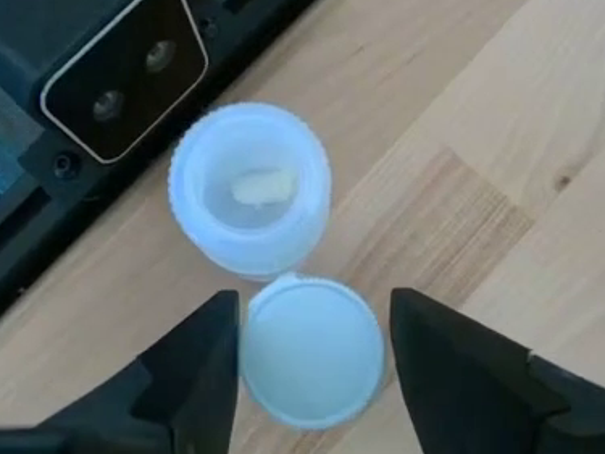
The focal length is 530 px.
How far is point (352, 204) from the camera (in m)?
0.16
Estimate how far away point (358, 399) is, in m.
0.10
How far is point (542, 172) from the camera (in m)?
0.16
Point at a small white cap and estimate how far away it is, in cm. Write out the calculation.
Location: (312, 354)
Endpoints: (303, 429), (321, 279)
Apparent size = √((321 − 303)² + (429 − 279)²) = 151 px
Actual size ≈ 2.7 cm
Depth = focal length × actual size / apparent size = 530 × 2.7 / 151 = 9.5 cm
